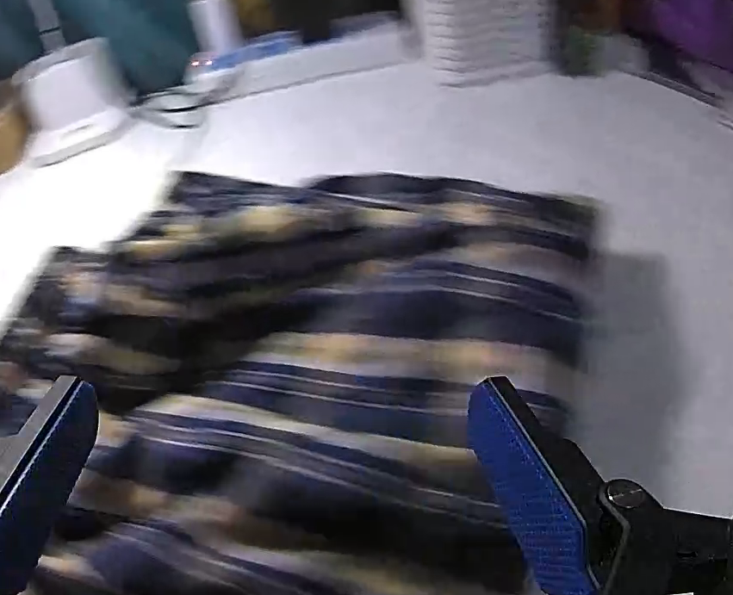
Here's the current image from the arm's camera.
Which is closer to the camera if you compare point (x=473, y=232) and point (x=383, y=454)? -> Point (x=383, y=454).
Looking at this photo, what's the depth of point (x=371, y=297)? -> 20.2cm.
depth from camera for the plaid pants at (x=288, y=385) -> 18.6cm.
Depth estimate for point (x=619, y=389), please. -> 20.3cm.
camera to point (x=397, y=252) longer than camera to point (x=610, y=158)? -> Nope.
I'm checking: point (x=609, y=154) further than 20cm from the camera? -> Yep.
